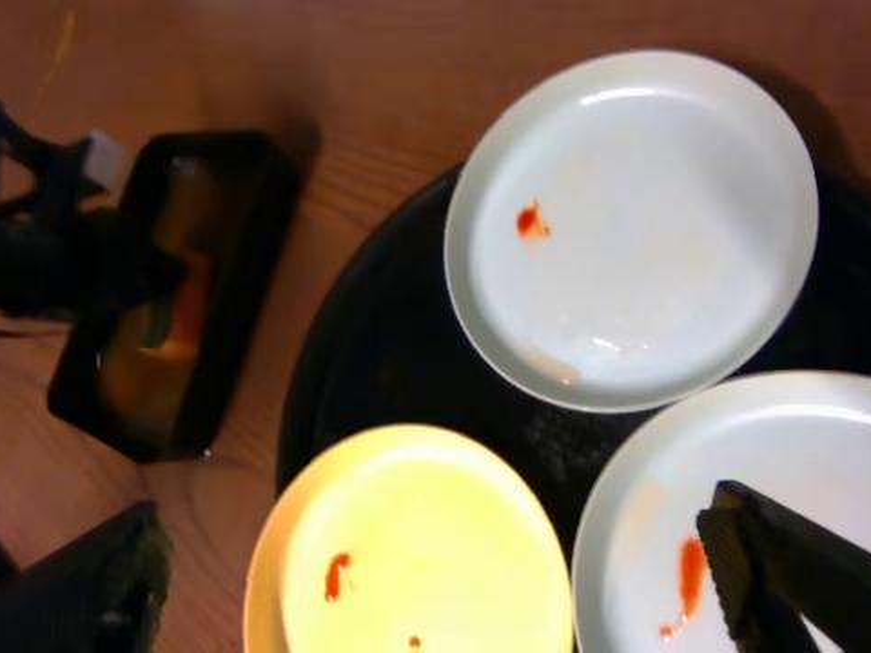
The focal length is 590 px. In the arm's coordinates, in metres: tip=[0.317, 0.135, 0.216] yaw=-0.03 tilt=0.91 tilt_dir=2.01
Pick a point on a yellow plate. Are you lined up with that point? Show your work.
Yellow plate: at (411, 546)
Spot straight below the gripper: (656, 543)
Gap right in the picture ≈ -0.132 m
Gap up in the picture ≈ -0.003 m
Picture right, in the arm's axes = (cos(yaw), sin(yaw)) = (cos(-0.03), sin(-0.03)) = (1.000, -0.030)
Picture up, in the arm's axes = (-sin(yaw), cos(yaw)) = (0.030, 1.000)
Move = gap right × picture right + gap up × picture up = -0.132 × (1.000, -0.030) + (-0.003) × (0.030, 1.000) = (-0.132, 0.001) m
Target = tip + move = (0.317, 0.135) + (-0.132, 0.001) = (0.185, 0.136) m
Length of the move = √((-0.132)² + 0.001²) = 0.132 m
Lined up (within 0.02 m)? 0.132 ≥ 0.02, so no
